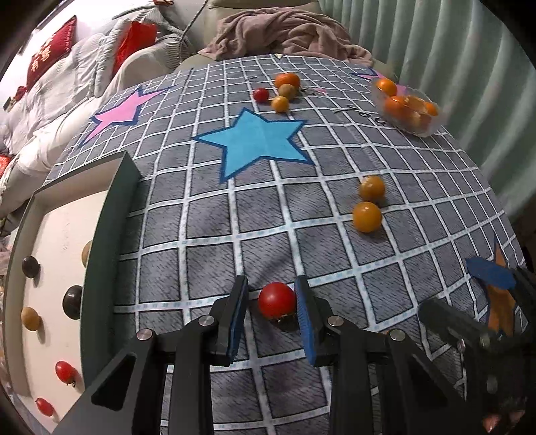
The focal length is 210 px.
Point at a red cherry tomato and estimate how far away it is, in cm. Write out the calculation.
Pixel: (277, 299)
Edges: (277, 281), (277, 319)
Apparent size = 319 - 281 = 38 px
Real size: about 2.1 cm
Distance from the camera = focal length * real size / apparent size = 210 * 2.1 / 38 = 11.6 cm
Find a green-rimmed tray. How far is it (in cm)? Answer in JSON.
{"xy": [111, 214], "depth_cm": 13.4}
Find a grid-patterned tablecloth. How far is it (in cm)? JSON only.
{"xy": [208, 218], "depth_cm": 15.3}
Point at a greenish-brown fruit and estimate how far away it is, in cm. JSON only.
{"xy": [287, 91], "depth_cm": 23.9}
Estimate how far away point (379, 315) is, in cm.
11.6
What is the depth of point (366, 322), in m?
0.114
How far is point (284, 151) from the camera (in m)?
0.192
